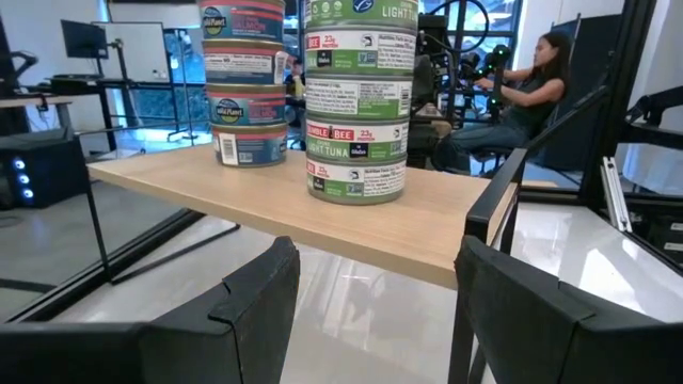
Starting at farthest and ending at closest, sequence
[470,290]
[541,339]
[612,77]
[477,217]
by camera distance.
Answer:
[612,77]
[477,217]
[470,290]
[541,339]

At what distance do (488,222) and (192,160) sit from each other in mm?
343

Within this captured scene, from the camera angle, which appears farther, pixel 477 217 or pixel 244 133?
pixel 244 133

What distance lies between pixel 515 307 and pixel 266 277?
0.06m

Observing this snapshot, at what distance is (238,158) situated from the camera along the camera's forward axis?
374mm

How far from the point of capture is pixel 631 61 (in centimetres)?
60.4

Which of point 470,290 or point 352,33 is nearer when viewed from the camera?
point 470,290

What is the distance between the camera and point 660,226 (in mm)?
696

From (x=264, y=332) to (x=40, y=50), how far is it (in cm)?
445.8

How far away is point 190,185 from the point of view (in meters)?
0.32

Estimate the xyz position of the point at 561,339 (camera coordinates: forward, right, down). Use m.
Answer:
(0.061, 0.039, 0.026)

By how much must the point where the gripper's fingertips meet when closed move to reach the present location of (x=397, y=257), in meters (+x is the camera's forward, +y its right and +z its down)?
(0.090, 0.020, 0.017)

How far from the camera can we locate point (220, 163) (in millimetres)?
389

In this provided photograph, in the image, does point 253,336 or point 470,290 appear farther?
point 470,290

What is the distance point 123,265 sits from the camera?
49.3cm

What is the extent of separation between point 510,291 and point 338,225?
166 mm

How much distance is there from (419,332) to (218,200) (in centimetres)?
25.0

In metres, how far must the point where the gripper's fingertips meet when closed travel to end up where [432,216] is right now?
0.15

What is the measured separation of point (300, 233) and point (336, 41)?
0.13 metres

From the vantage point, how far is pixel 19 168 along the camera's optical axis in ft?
8.11

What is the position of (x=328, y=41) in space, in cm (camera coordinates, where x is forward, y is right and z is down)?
(23.0, -1.1, -10.3)

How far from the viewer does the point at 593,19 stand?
3010 mm

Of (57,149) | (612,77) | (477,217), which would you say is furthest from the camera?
(57,149)

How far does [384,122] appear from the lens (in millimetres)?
249

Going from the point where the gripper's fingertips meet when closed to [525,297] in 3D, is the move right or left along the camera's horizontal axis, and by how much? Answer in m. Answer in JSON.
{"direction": "right", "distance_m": 0.027}

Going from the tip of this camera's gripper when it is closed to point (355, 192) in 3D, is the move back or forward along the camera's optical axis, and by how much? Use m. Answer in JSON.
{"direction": "forward", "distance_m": 0.158}

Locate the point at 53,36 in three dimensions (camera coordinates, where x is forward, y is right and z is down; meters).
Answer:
(3.319, -2.820, -1.541)
